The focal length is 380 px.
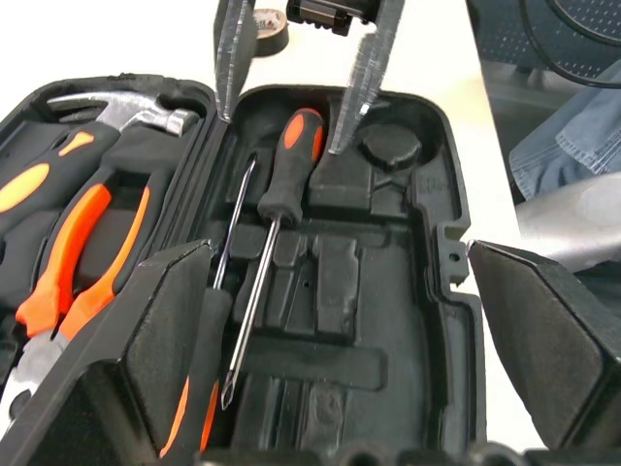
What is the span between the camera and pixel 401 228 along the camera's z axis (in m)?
0.214

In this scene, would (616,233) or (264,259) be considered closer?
(264,259)

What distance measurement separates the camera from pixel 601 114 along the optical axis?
70.0 cm

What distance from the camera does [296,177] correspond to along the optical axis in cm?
21.5

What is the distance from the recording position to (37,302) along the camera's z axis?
0.173m

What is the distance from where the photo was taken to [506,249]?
0.088 metres

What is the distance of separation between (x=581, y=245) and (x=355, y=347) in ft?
1.065

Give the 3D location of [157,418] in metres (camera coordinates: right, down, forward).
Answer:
(-0.027, 0.033, 0.067)

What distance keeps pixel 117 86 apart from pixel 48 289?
14.7cm

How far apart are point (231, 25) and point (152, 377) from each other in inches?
5.31

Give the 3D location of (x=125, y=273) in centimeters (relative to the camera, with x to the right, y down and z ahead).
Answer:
(-8.9, 1.9, 18.3)

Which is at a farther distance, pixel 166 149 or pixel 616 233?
pixel 616 233

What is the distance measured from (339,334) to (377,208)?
3.06 inches

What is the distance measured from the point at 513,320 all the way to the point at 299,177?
153mm

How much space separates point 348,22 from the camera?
181mm

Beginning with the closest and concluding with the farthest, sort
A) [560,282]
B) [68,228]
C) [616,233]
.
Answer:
[560,282], [68,228], [616,233]

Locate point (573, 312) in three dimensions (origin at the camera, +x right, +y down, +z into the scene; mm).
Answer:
(45, 13, 65)

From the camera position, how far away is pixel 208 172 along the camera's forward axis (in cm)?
21.4

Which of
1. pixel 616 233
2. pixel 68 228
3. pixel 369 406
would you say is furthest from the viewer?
pixel 616 233

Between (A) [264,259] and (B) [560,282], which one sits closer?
(B) [560,282]

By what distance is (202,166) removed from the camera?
22.0 cm

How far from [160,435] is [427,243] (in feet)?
0.504

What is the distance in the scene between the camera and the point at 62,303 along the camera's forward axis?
0.582ft
